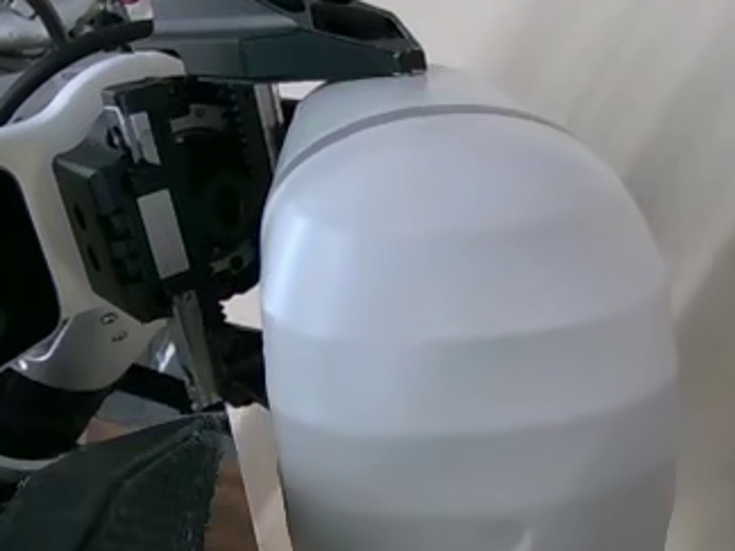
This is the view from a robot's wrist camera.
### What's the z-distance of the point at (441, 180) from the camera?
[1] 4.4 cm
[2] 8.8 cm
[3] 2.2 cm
2

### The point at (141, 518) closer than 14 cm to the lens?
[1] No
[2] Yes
2

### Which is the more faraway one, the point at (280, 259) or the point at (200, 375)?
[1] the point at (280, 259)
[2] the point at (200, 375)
2

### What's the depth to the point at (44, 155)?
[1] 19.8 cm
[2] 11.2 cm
1

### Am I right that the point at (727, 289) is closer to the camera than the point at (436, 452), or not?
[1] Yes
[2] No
2

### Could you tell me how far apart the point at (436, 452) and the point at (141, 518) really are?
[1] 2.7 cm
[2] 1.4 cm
1

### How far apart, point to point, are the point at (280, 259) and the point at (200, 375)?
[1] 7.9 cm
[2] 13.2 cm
2

